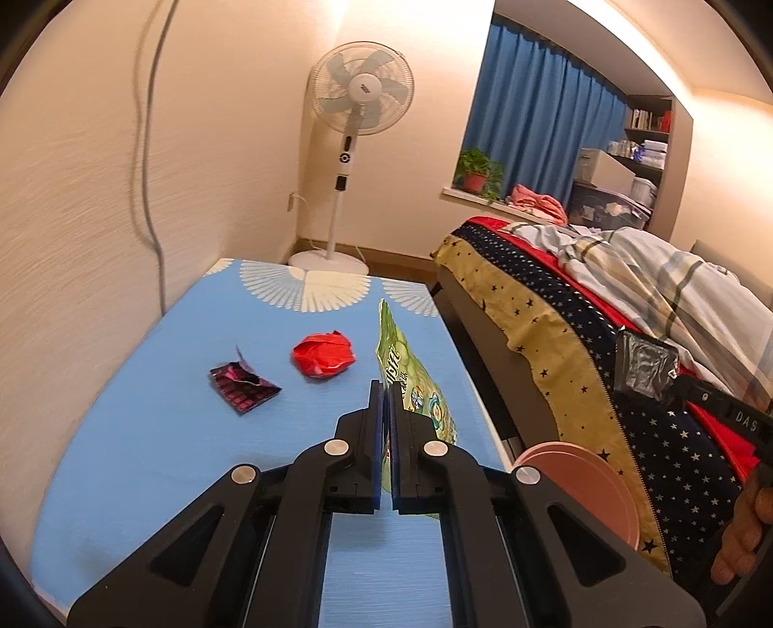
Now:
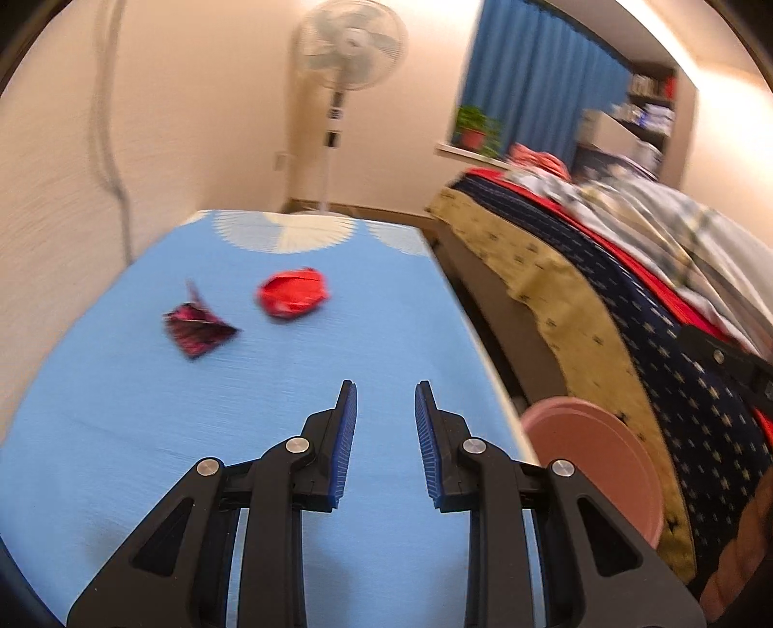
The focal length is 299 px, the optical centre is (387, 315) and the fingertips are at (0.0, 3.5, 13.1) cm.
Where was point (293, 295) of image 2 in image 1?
[324, 359]
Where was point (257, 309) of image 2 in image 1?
[293, 370]
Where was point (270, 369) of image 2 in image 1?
[310, 425]
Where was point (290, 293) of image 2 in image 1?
[322, 357]
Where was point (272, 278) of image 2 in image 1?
[303, 341]
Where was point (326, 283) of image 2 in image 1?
[351, 347]
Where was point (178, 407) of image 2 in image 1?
[235, 456]
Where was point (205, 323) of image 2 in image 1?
[253, 385]
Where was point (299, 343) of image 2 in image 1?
[333, 403]
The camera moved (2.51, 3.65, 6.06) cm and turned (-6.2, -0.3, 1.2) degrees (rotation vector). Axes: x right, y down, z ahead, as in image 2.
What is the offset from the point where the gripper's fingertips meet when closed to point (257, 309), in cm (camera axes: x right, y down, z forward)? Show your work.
In image 1: (293, 370)
Lens distortion: too large to triangulate
Depth by eye ≈ 30.2 cm
Right of the camera ≈ -14.0 cm
Down from the camera ≈ -0.7 cm
From the fingertips = (right, down, depth) − fingertips = (-14.0, -0.7, 30.2) − (0.0, 3.5, 13.1) = (-14.0, -4.2, 17.1) cm
Is that point where the fingertips would close? no
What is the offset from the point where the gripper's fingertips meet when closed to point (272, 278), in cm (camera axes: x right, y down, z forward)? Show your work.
In image 1: (303, 341)
Lens distortion: too large to triangulate
Depth by eye ≈ 31.6 cm
Right of the camera ≈ -12.9 cm
Down from the camera ≈ -4.1 cm
From the fingertips = (right, down, depth) − fingertips = (-12.9, -4.1, 31.6) − (0.0, 3.5, 13.1) = (-12.9, -7.6, 18.5) cm
Is that point where the fingertips would close? no
